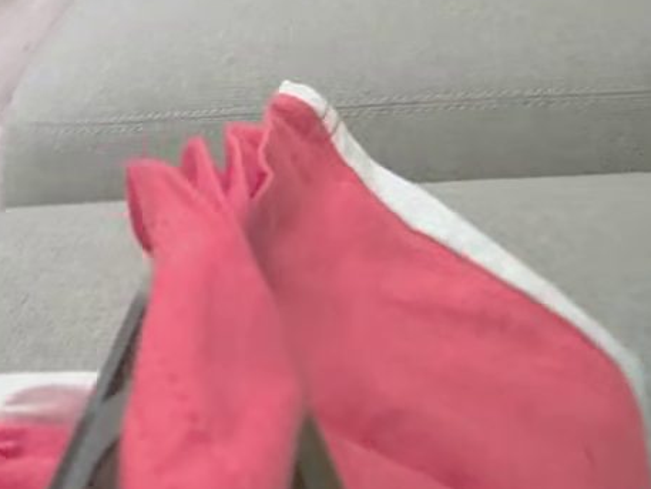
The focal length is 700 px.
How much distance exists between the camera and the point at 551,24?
49.8 centimetres

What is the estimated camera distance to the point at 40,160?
485 mm

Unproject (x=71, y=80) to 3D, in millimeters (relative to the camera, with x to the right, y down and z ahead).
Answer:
(-188, -122, 499)

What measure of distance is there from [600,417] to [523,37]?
38.2cm

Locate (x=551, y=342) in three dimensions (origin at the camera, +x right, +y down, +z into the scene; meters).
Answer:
(0.047, 0.021, 0.159)

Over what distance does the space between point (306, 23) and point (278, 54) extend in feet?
0.128

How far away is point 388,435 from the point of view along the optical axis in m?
0.136

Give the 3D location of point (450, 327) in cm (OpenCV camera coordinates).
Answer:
(2.5, 1.7, 15.3)

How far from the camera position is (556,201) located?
319mm

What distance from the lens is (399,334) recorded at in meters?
0.148

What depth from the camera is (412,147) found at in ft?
1.572

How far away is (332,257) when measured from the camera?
0.502 feet

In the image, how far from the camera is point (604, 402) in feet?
0.517

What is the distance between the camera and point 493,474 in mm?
139

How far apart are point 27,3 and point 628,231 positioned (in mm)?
1680

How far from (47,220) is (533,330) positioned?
9.27 inches

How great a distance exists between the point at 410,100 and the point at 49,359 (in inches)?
12.35
